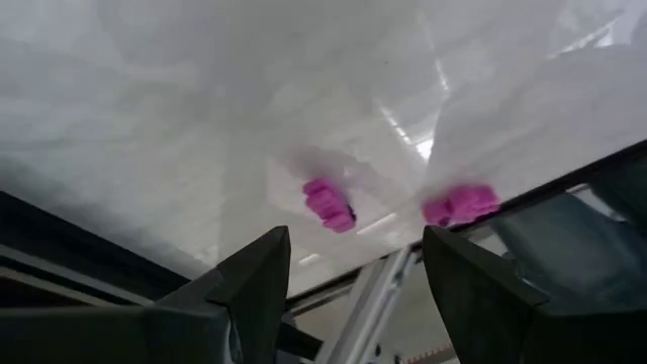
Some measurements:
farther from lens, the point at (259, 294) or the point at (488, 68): point at (488, 68)
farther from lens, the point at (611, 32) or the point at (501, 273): point at (611, 32)
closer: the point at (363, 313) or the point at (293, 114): point at (293, 114)
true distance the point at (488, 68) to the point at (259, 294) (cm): 14.0
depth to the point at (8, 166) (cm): 13.5
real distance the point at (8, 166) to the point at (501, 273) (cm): 18.4
